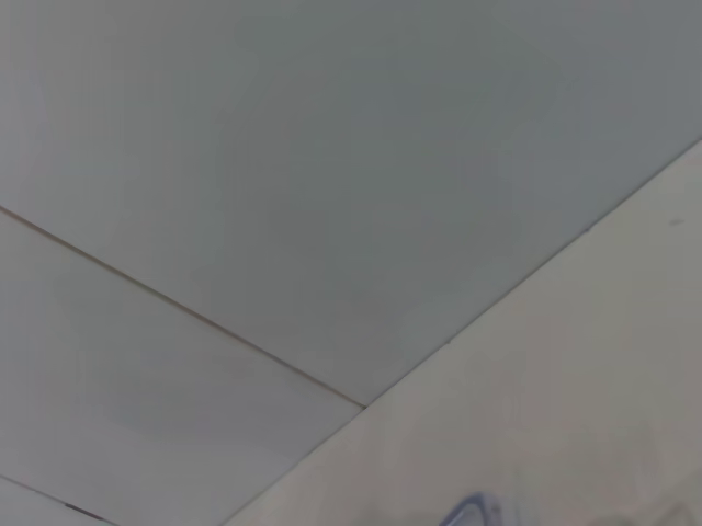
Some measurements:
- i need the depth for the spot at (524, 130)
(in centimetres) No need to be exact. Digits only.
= 38
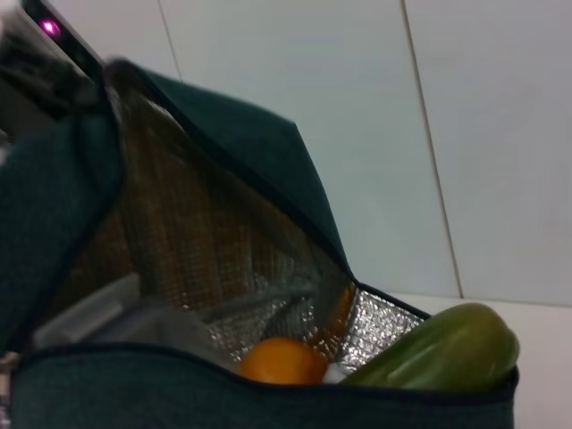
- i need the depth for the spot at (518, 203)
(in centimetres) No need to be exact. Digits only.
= 47
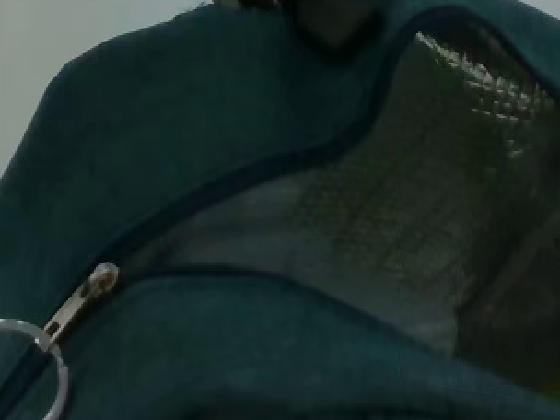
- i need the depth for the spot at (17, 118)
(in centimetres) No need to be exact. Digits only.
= 130
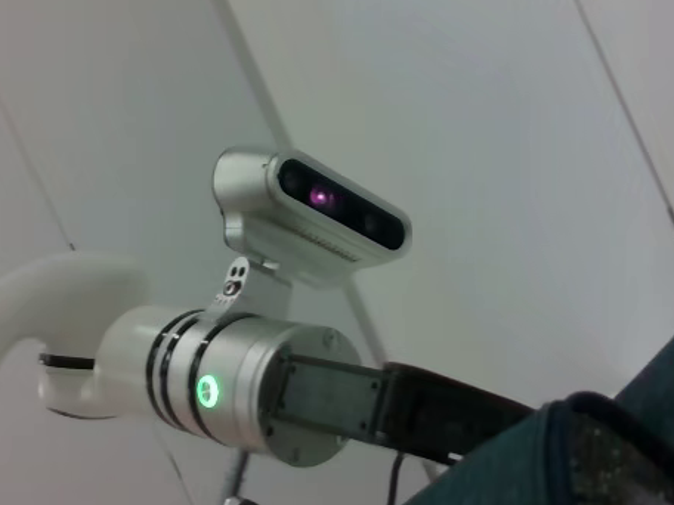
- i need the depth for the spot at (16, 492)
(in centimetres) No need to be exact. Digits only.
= 124
